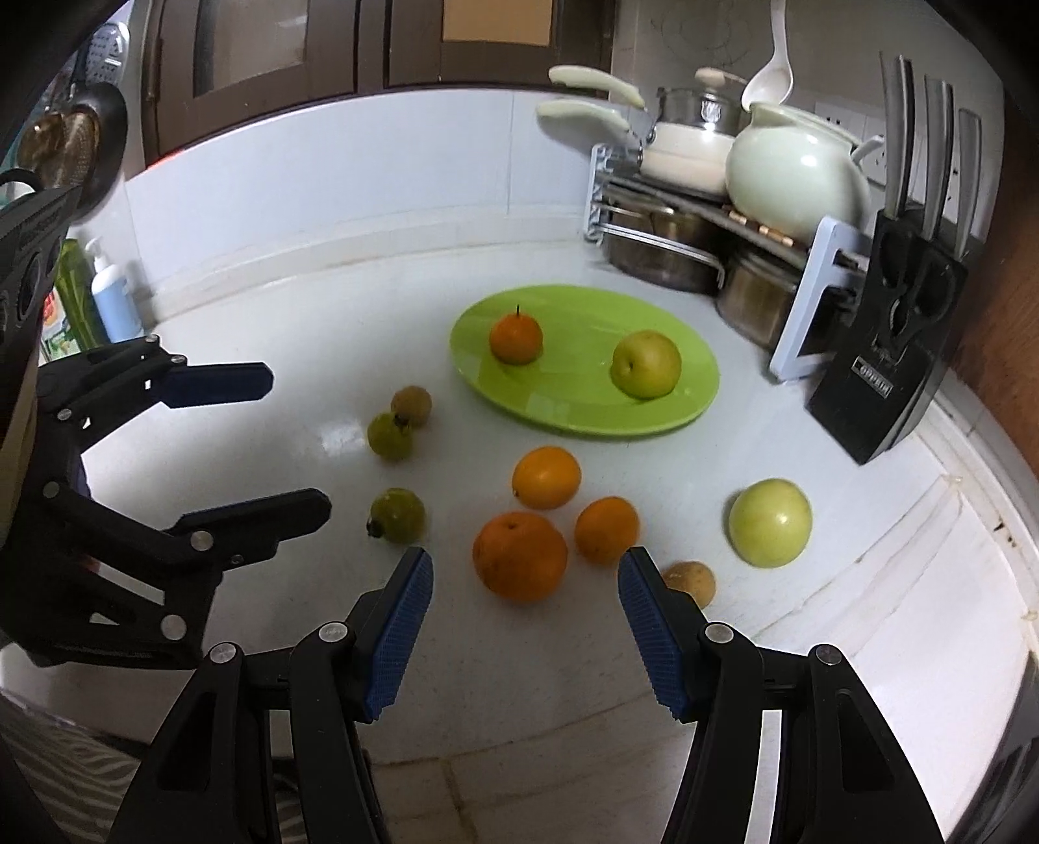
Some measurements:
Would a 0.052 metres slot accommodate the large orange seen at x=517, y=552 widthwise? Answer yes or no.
yes
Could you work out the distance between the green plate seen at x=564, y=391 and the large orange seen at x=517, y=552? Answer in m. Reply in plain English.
The vector from the green plate seen at x=564, y=391 to the large orange seen at x=517, y=552 has a length of 0.155 metres.
